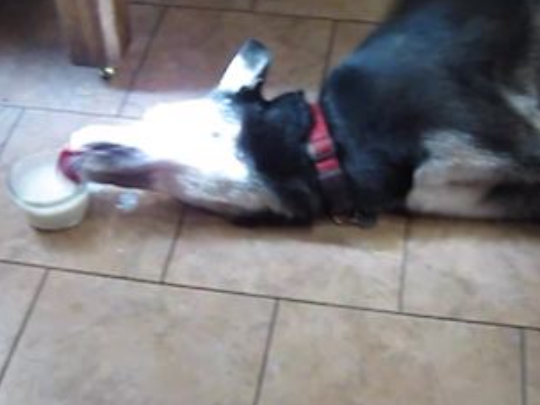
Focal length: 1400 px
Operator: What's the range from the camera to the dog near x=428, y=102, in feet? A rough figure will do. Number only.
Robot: 6
